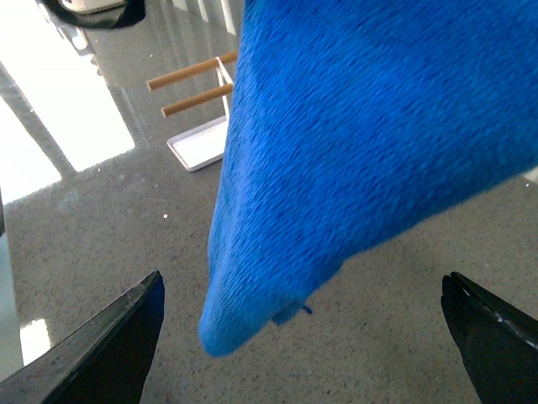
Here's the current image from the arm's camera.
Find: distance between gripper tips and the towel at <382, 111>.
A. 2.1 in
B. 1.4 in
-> A
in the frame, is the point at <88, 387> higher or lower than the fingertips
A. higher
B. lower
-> B
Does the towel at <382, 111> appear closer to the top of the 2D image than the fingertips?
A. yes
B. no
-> A
